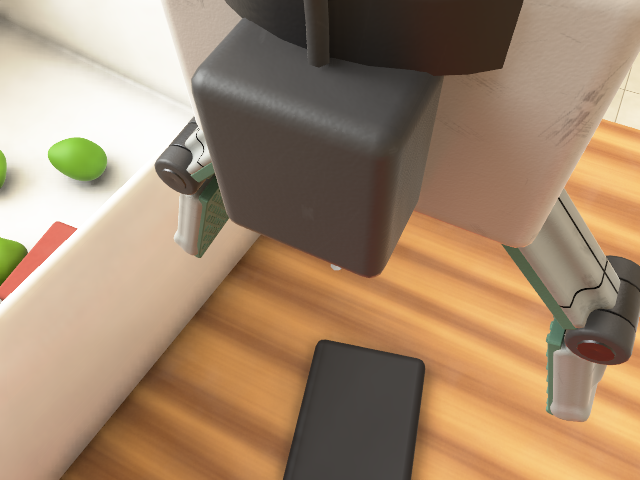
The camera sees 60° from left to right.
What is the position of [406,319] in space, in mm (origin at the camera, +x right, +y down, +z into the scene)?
(82, 76, 525)

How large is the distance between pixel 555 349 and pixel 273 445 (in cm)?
35.9

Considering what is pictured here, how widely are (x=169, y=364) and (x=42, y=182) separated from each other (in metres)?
0.272

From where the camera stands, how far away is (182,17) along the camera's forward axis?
0.097 meters

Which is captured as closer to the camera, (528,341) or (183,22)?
(183,22)

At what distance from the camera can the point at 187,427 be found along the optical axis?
47.5cm

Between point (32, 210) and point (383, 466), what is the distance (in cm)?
44.8

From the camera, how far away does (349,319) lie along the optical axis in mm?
527

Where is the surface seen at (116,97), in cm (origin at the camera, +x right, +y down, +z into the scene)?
(-25.4, -17.8, 68.9)

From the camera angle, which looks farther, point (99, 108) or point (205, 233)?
point (99, 108)

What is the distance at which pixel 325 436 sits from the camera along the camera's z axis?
45.1 cm

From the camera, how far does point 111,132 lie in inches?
25.86

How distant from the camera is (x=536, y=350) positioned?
50.5 cm

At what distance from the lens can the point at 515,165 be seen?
0.290 feet

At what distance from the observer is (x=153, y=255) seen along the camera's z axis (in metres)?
0.423

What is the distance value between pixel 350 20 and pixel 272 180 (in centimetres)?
2.6

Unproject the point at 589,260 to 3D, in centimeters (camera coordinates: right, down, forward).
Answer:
(6.5, 0.5, 13.3)

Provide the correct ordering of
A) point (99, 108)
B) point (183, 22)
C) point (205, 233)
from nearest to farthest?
point (183, 22) → point (205, 233) → point (99, 108)

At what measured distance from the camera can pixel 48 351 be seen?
36.7 centimetres

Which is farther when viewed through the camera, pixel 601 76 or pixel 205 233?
pixel 205 233

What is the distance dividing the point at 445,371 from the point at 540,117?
0.447 metres

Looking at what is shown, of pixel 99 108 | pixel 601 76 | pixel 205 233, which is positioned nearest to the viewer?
pixel 601 76

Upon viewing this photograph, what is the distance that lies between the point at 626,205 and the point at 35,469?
0.607m
